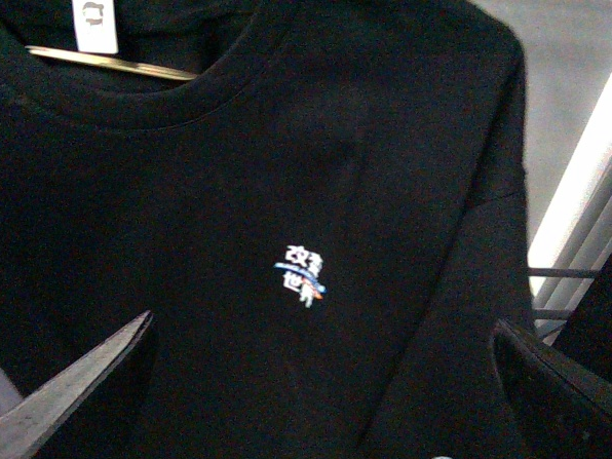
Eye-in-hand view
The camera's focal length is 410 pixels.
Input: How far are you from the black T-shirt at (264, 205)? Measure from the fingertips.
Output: 14.8 cm
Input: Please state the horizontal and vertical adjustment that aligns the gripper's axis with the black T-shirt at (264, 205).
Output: 2.1 cm left / 3.0 cm down
